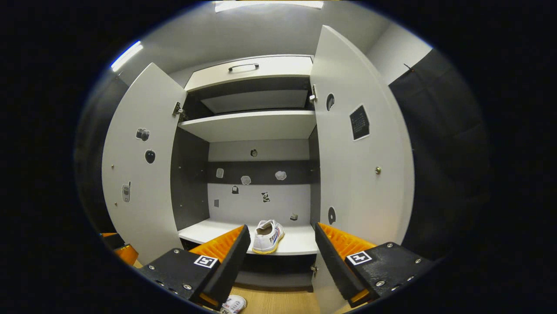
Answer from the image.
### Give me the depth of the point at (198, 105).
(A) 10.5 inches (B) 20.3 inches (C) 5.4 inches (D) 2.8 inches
(B) 20.3 inches

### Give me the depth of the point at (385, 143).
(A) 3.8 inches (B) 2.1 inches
(A) 3.8 inches

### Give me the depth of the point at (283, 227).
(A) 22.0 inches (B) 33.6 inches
(A) 22.0 inches

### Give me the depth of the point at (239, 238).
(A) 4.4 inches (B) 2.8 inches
(A) 4.4 inches

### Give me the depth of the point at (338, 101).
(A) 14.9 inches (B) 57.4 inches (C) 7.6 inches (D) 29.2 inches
(C) 7.6 inches

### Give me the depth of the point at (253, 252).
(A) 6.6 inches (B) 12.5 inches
(B) 12.5 inches

